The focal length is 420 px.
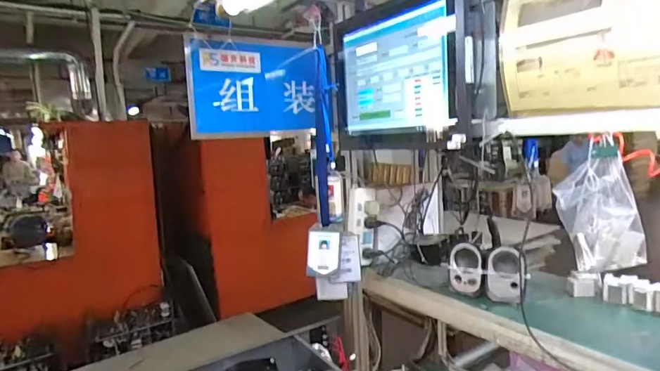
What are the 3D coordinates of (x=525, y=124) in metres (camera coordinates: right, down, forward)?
(0.315, -0.098, 0.682)

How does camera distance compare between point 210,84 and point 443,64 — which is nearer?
point 443,64

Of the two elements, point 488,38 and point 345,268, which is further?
point 345,268

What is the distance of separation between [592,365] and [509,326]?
14.2 centimetres

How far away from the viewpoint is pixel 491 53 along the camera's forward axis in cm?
71.7

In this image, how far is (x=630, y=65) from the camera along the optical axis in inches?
21.46

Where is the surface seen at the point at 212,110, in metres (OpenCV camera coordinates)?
(-0.268, -0.171, 0.961)

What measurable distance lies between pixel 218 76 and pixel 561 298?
898mm

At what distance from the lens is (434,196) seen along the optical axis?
1335 mm

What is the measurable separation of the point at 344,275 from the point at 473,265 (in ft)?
0.940

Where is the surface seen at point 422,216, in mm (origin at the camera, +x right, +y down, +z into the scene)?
(274, 91, 1250)

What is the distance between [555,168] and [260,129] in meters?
1.008

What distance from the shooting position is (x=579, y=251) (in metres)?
0.957

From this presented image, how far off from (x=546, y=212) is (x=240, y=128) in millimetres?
1117

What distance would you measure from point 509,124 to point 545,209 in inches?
36.85

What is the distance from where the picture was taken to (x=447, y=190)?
1.337m

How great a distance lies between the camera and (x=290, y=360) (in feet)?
3.481

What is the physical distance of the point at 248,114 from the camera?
1.020m

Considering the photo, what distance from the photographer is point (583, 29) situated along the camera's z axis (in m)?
0.576

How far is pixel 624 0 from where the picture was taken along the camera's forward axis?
0.537 meters

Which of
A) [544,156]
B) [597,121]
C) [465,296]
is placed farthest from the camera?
[544,156]

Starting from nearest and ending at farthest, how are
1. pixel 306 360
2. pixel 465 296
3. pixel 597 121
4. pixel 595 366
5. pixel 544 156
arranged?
pixel 597 121 < pixel 595 366 < pixel 465 296 < pixel 306 360 < pixel 544 156

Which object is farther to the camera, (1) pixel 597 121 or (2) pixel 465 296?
(2) pixel 465 296
